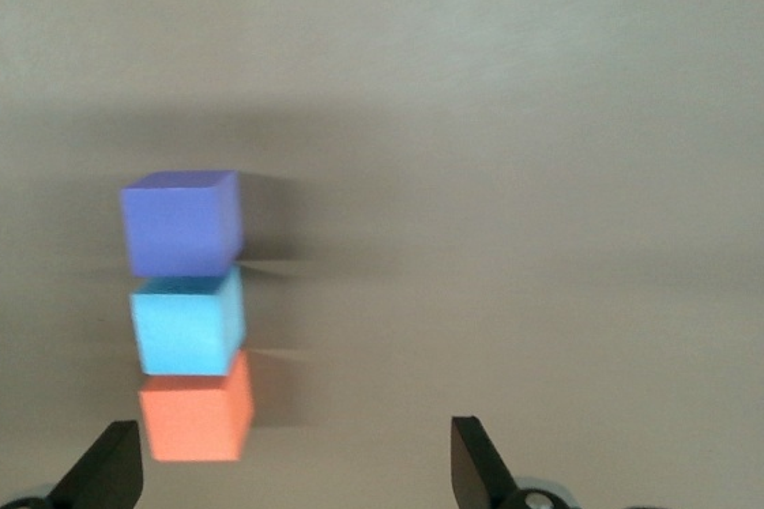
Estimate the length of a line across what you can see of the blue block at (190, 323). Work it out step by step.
Actual size ≈ 7.0 cm
Endpoints: (183, 278), (199, 376)
Apparent size = √((199 − 183)² + (376 − 278)²) = 99 px
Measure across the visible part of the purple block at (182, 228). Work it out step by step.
Actual size ≈ 7.1 cm
Endpoints: (180, 172), (184, 276)
Apparent size = √((184 − 180)² + (276 − 172)²) = 104 px
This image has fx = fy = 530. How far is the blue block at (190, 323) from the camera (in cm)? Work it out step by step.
Depth = focal length × actual size / apparent size = 530 × 7.0 / 99 = 37.5 cm
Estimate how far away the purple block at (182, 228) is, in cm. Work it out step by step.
Depth = focal length × actual size / apparent size = 530 × 7.1 / 104 = 36.2 cm
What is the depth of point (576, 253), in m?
0.391
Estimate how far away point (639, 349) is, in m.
0.411
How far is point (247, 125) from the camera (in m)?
0.379
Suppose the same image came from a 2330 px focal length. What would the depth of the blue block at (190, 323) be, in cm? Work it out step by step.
Depth = focal length × actual size / apparent size = 2330 × 7.0 / 99 = 164.7 cm
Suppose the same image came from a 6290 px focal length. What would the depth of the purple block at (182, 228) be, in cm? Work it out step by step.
Depth = focal length × actual size / apparent size = 6290 × 7.1 / 104 = 429.4 cm
